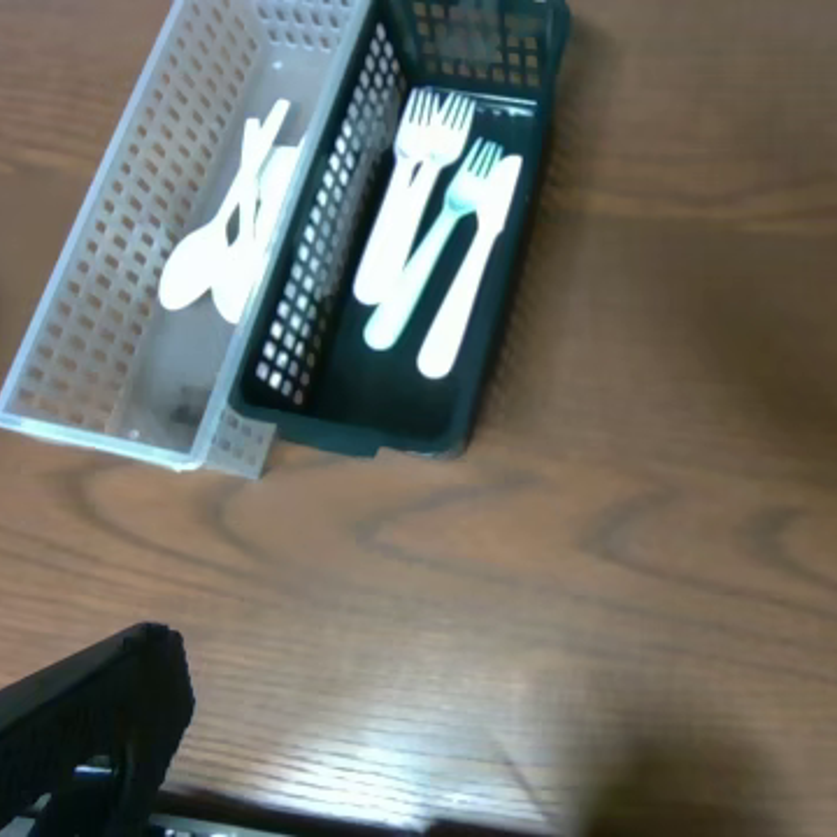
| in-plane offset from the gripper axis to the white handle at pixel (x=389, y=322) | 96mm left, 75mm down |
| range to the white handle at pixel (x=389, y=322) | 484mm |
